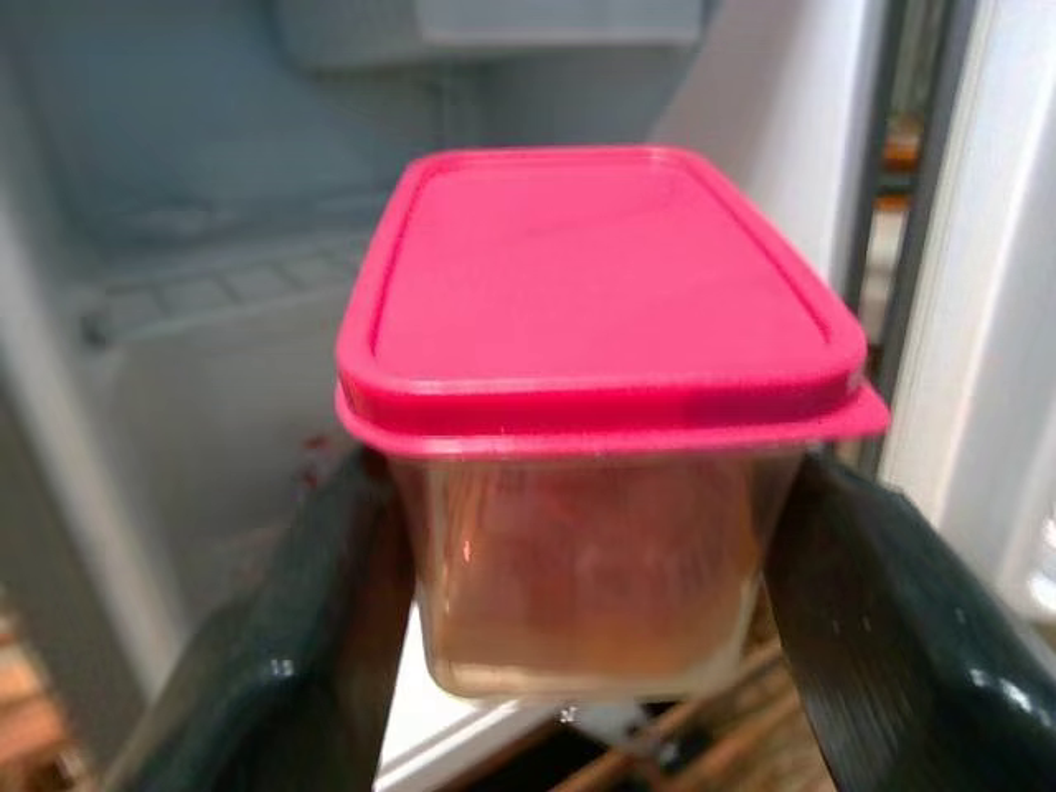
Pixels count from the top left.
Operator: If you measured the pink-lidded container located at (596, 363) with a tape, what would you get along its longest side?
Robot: approx. 10.6 centimetres
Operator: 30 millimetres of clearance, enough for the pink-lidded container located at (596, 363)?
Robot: no
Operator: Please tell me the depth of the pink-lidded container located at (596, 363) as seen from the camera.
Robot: approx. 7.3 centimetres
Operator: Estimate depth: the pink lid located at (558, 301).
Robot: approx. 8.9 centimetres
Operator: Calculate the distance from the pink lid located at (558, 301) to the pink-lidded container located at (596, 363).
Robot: approx. 1.8 centimetres
